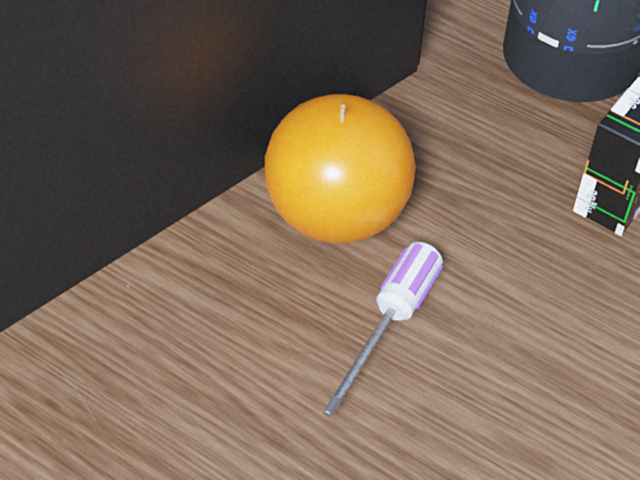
est. distance the screwdriver at (395, 303) to pixel (602, 49) - 21cm
est. distance pixel (117, 331) to pixel (224, 75) - 14cm
est. distance pixel (510, 86) to pixel (504, 406) - 23cm
est. distance pixel (322, 146) to pixel (69, 292) - 16cm
the screwdriver at (395, 303) z distance from camera - 63cm
viewer distance to pixel (602, 49) - 72cm
camera depth of pixel (504, 406) - 61cm
